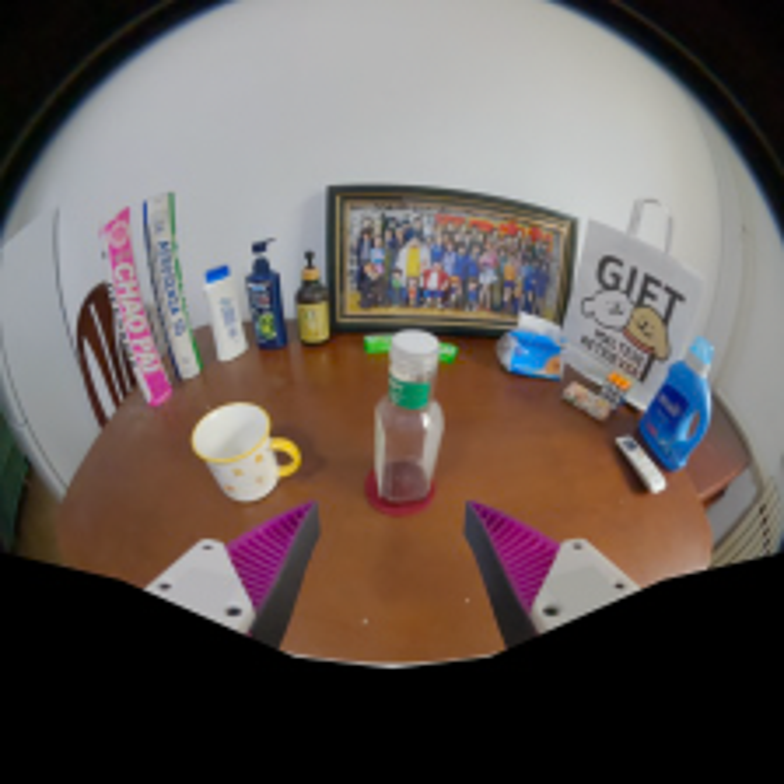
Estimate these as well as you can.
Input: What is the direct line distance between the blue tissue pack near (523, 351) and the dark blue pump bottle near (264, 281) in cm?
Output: 53.9cm
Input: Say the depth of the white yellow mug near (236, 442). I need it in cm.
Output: 36.5cm
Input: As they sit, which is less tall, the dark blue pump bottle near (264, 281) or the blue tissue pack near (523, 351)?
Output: the blue tissue pack
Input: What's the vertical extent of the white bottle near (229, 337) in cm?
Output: 19.2cm
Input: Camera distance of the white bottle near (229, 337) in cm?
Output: 57.5cm
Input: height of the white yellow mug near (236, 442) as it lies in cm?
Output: 9.1cm
